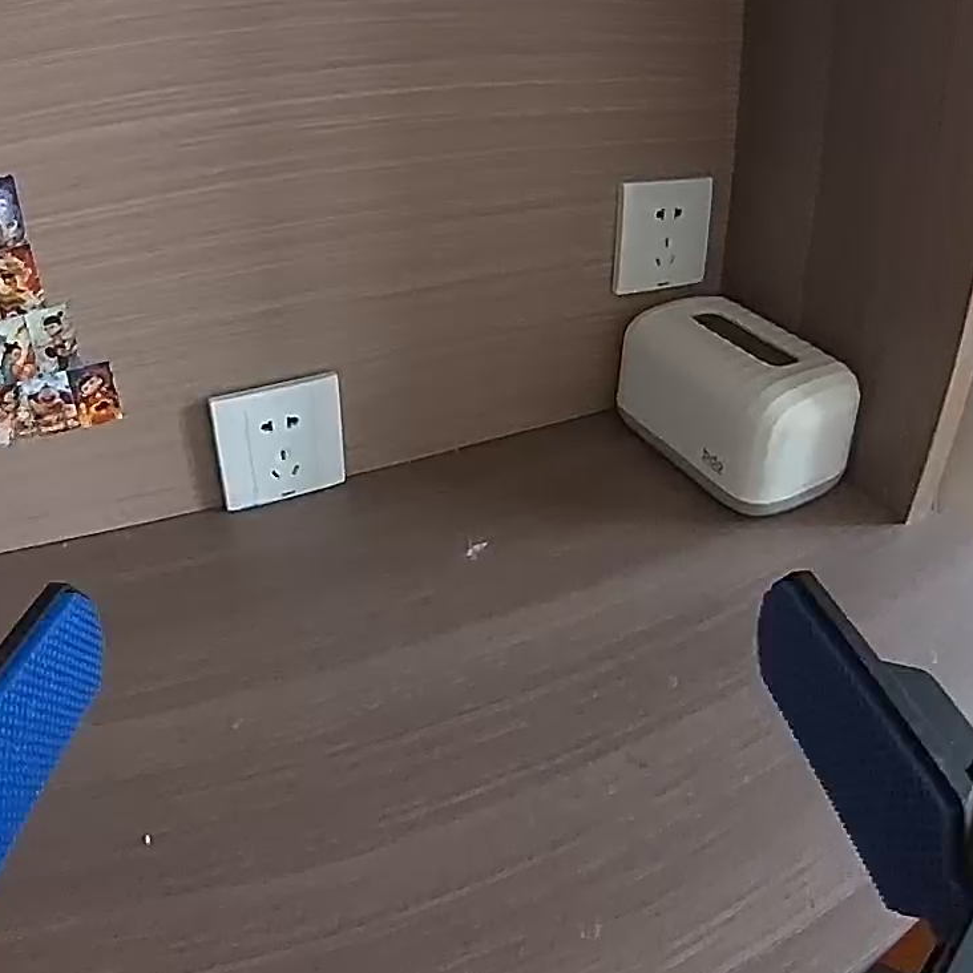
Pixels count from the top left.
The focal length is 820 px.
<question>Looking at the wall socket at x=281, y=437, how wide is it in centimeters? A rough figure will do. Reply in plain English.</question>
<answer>Roughly 8 centimetres.</answer>
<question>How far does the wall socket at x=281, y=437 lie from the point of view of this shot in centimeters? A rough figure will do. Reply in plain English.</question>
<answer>It's 52 centimetres away.</answer>
